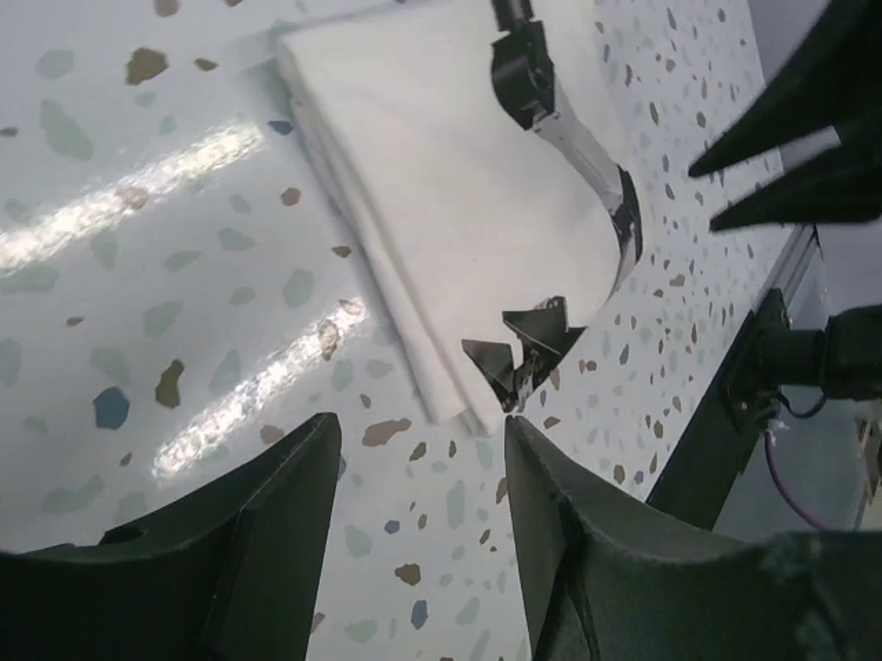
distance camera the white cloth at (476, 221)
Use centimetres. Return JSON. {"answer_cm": 29.6}
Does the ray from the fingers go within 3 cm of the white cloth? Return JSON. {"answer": false}
